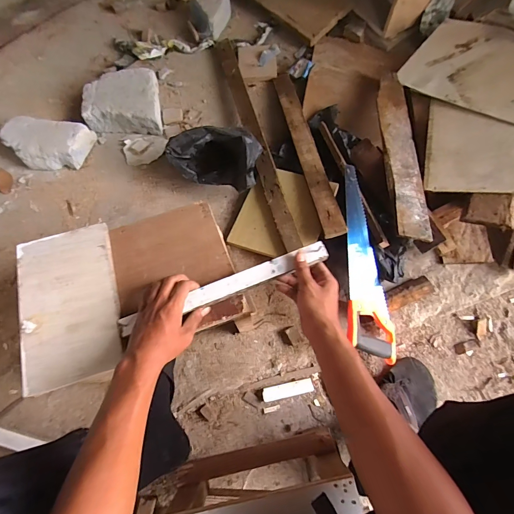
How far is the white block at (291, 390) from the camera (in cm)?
71.5
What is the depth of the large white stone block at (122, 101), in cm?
90.9
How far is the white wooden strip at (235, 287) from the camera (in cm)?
51.7
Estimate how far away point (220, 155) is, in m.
0.737
